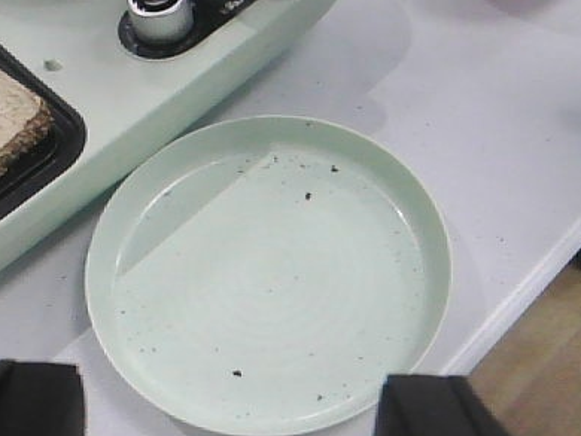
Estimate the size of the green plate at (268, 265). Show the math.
Actual span ≈ 18.3 cm
Opposite edges: (86, 292), (448, 261)
Apparent span = √((448 − 86)² + (292 − 261)²) = 363 px
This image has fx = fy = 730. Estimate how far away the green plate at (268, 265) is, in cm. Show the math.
Depth = focal length × actual span / apparent span = 730 × 18.3 / 363 = 36.8 cm
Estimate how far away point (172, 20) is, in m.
0.38
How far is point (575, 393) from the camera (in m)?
1.09
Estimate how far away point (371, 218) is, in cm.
39.4
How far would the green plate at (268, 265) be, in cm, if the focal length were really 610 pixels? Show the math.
Depth = focal length × actual span / apparent span = 610 × 18.3 / 363 = 30.8 cm
